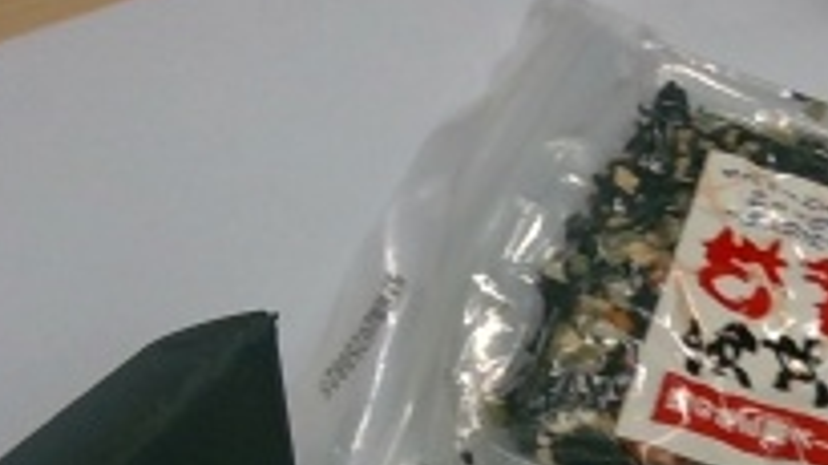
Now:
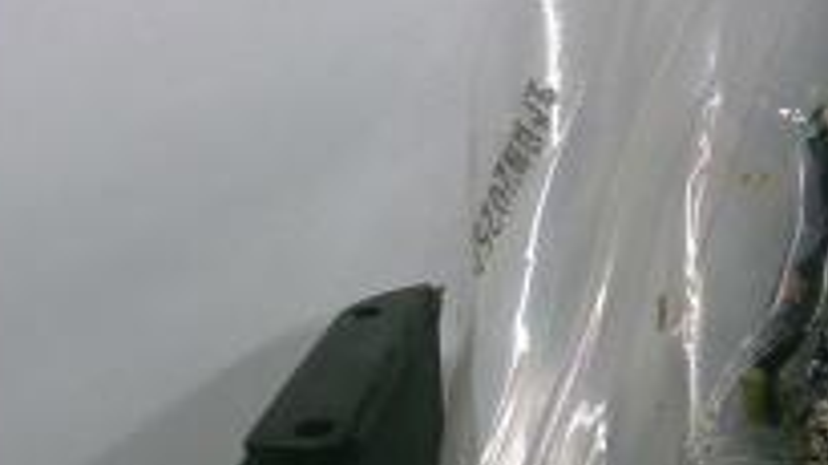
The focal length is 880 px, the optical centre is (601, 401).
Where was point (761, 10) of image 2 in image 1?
[510, 221]
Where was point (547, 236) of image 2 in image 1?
[392, 348]
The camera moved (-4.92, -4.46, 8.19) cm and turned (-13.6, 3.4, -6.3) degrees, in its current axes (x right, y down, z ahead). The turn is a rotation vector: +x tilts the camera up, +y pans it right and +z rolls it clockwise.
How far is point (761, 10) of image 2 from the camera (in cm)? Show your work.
Match in image 1: (510, 221)
Lens distortion: small
Without the rotation = (510, 221) rotated by (13.6, -3.4, 6.3) degrees = (481, -28)
Disparity in x = 481 - 761 = -280 px
Pixels from centre = 481 - 601 = -120 px
Depth = (focal length * move right - pixels from centre * move ahead) / disparity = (880 * (-4.92) - (-120) * 8.19) / (-280) = (-4329.6 - (-982.8)) / (-280) = -3346.8 / (-280) = 12.0 cm
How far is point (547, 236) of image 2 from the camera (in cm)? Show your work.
Match in image 1: (392, 348)
Lens distortion: small
Without the rotation = (392, 348) rotated by (13.6, -3.4, 6.3) degrees = (344, 101)
Disparity in x = 344 - 547 = -203 px
Pixels from centre = 344 - 601 = -257 px
Depth = (focal length * move right - pixels from centre * move ahead) / disparity = (880 * (-4.92) - (-257) * 8.19) / (-203) = (-4329.6 - (-2104.83)) / (-203) = -2224.77 / (-203) = 11.0 cm
